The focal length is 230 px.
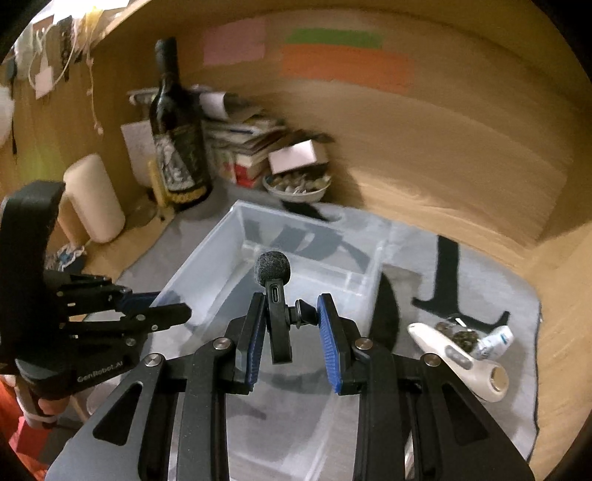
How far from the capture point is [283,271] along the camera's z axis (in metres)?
0.129

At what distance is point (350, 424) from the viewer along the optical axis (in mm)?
151

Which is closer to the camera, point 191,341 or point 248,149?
point 191,341

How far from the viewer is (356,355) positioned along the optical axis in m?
0.073

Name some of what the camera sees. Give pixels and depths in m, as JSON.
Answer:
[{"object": "small black clip microphone", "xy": [276, 300], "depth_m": 0.118}]

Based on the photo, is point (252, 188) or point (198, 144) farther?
point (252, 188)

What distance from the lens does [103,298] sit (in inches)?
5.18

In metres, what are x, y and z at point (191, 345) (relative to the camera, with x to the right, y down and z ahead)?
(-0.101, 0.102, 0.203)

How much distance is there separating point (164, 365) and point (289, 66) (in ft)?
1.330

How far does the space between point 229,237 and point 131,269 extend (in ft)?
0.550

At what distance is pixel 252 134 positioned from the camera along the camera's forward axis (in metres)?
0.290

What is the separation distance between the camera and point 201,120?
27.1 centimetres

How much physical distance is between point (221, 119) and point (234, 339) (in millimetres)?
325

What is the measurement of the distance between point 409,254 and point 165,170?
0.365m

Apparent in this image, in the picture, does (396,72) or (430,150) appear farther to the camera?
(430,150)

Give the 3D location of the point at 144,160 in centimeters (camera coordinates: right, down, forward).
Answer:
(-28.2, -16.6, 35.2)

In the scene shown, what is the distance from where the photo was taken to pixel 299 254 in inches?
10.47

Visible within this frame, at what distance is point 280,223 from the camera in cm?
24.2
